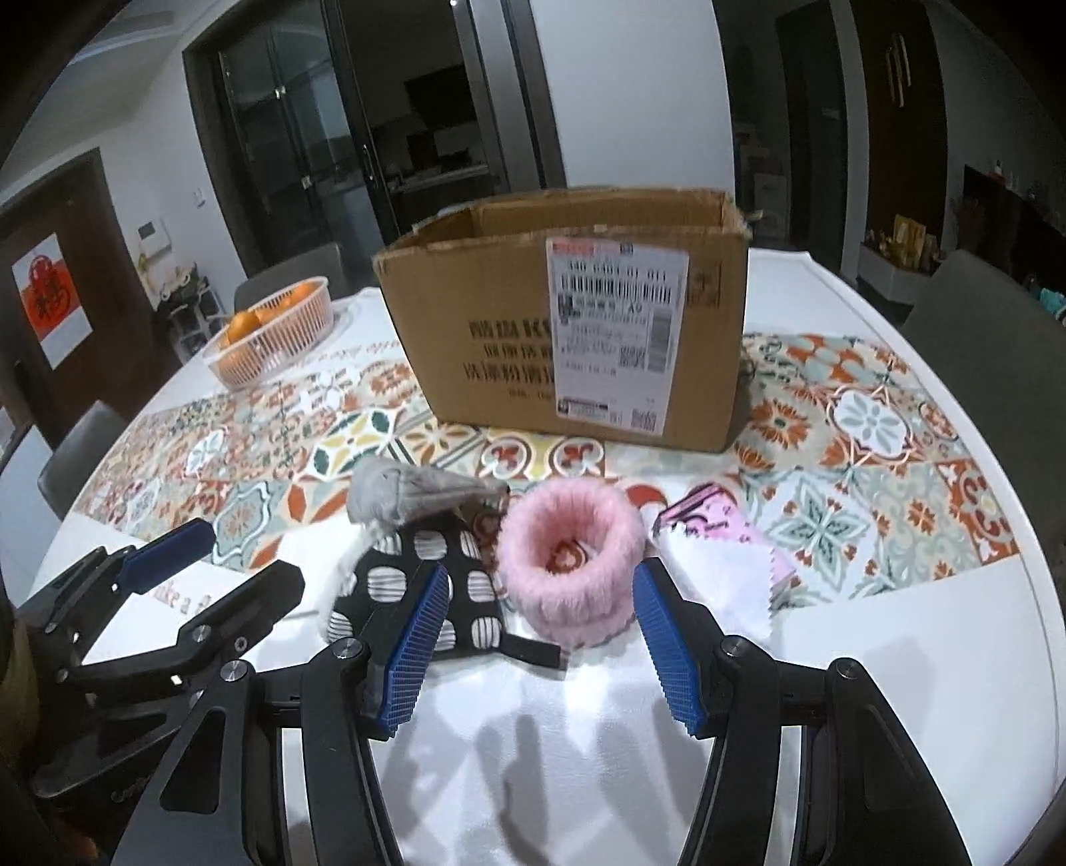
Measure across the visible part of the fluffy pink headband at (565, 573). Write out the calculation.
Real size: about 7.9 cm
Opposite edges: (555, 641), (581, 478)
Apparent size = sqrt((581 - 555)^2 + (641 - 478)^2) = 165 px
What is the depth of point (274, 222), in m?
1.430
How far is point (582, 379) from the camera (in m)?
0.254
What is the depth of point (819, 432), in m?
0.259
